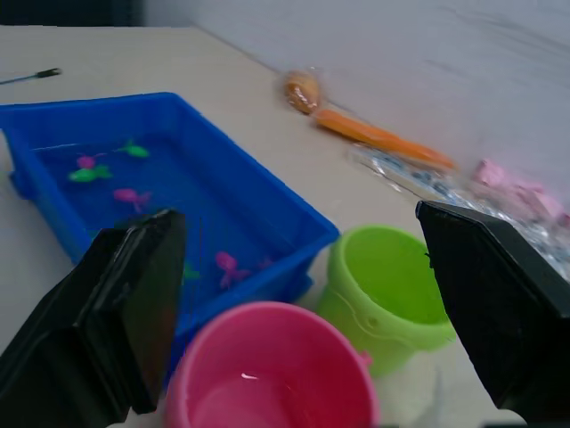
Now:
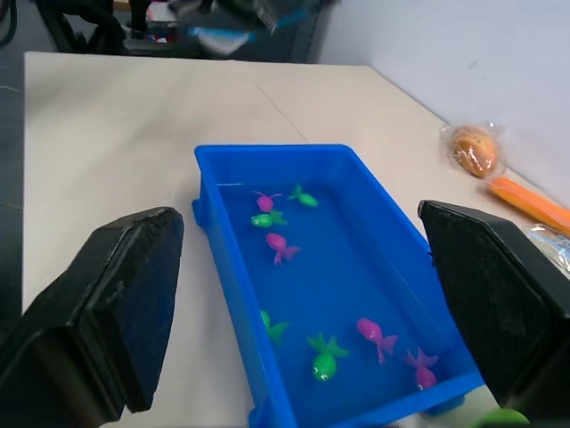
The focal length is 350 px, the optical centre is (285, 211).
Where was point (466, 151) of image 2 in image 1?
[294, 93]
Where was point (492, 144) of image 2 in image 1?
[315, 84]
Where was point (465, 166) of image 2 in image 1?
[296, 106]
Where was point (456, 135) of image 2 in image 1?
[285, 81]
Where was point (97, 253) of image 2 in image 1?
on the gripper
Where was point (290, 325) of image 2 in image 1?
hidden
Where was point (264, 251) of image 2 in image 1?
[105, 206]
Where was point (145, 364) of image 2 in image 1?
on the gripper
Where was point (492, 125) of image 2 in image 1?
[313, 68]
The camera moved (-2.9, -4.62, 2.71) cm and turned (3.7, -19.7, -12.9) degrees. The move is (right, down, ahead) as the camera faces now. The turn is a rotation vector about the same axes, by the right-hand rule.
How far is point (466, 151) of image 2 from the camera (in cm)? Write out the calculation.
Match in image 1: (294, 93)
Lens distortion: small
Corrected for the turn = (294, 93) rotated by (-3.7, 19.7, 12.9) degrees = (444, 128)
Parallax in y = 128 - 151 = -23 px
Pixels from centre = 128 - 211 = -83 px
Depth = (focal length * move down - pixels from centre * move ahead) / parallax = (350 * (-4.62) - (-83) * 2.71) / (-23) = (-1617 - (-224.93)) / (-23) = -1392.07 / (-23) = 60.5 cm
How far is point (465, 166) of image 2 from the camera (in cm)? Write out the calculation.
Match in image 1: (296, 106)
Lens distortion: small
Corrected for the turn = (296, 106) rotated by (-3.7, 19.7, 12.9) degrees = (444, 142)
Parallax in y = 142 - 166 = -24 px
Pixels from centre = 142 - 211 = -69 px
Depth = (focal length * move down - pixels from centre * move ahead) / parallax = (350 * (-4.62) - (-69) * 2.71) / (-24) = (-1617 - (-186.99)) / (-24) = -1430.01 / (-24) = 59.6 cm
